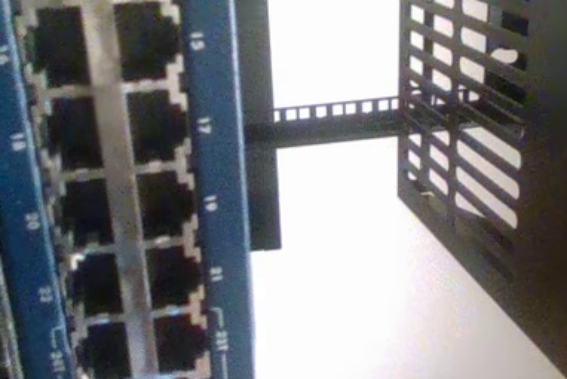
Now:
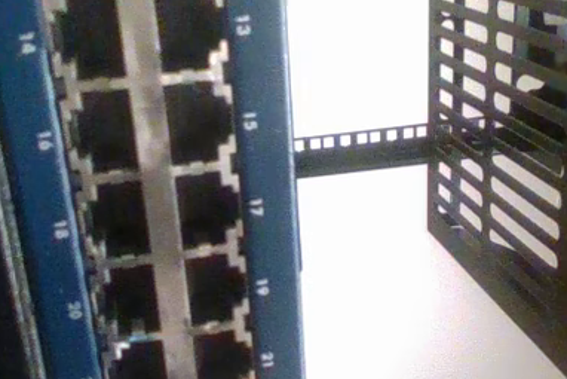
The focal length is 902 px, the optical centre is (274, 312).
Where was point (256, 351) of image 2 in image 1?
[204, 266]
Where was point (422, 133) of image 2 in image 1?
[396, 104]
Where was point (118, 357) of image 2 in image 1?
[73, 268]
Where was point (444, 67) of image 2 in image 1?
[414, 34]
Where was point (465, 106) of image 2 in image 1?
[435, 72]
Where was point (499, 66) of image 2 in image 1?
[466, 31]
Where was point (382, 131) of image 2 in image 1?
[357, 103]
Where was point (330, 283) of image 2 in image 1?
[309, 261]
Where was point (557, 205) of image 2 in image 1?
[517, 166]
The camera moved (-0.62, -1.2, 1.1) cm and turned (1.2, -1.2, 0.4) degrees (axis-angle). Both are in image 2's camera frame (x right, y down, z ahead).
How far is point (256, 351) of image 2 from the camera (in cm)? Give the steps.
Match in image 1: (204, 266)
Lens distortion: small
Corrected for the turn = (204, 266) rotated by (-1.2, 1.2, -0.4) degrees = (223, 285)
Parallax in y = 285 - 351 = -66 px
Pixels from centre = 285 - 312 = -27 px
Depth = (focal length × move down - pixels from centre × move ahead) / parallax = (902 × (-1.2) - (-27) × 1.1) / (-66) = (-1082.4 - (-29.7)) / (-66) = -1052.7 / (-66) = 16.0 cm
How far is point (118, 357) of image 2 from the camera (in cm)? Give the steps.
Match in image 1: (73, 268)
Lens distortion: small
Corrected for the turn = (73, 268) rotated by (-1.2, 1.2, -0.4) degrees = (93, 288)
Parallax in y = 288 - 357 = -69 px
Pixels from centre = 288 - 312 = -24 px
Depth = (focal length × move down - pixels from centre × move ahead) / parallax = (902 × (-1.2) - (-24) × 1.1) / (-69) = (-1082.4 - (-26.4)) / (-69) = -1056 / (-69) = 15.3 cm
